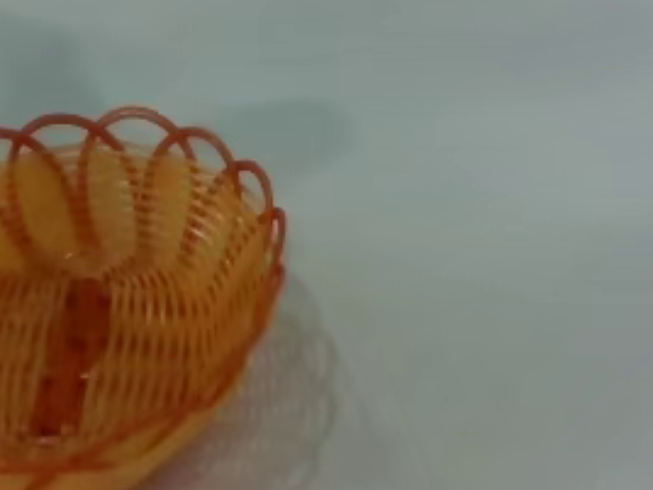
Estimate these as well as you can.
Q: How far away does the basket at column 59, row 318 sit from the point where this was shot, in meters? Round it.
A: Approximately 0.49 meters.
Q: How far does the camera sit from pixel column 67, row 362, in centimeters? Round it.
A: Roughly 48 centimeters from the viewpoint.
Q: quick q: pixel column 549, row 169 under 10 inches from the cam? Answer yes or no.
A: No.
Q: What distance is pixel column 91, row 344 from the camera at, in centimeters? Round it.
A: Pixel column 91, row 344 sits about 48 centimeters away.
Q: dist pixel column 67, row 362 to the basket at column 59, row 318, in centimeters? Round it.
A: Somewhere around 2 centimeters.
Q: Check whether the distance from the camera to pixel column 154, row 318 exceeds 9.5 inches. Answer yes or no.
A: Yes.
